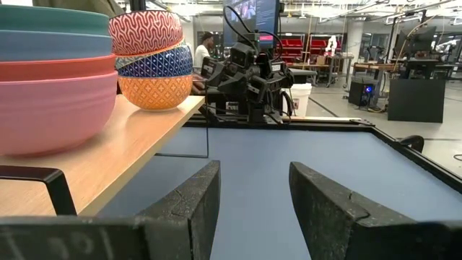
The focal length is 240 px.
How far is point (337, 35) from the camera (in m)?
5.053
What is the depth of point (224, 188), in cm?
45.7
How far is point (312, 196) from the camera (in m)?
0.081
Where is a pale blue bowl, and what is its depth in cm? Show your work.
Location: (24, 45)
Edge pixels: (55, 32), (55, 59)
Size in pixels = 59 - 32 = 27 px
Real size: about 2.0 cm
Distance from the camera = focal length * real size / size in pixels = 240 * 2.0 / 27 = 17.8 cm
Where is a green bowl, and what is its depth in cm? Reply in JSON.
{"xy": [22, 18], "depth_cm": 17.5}
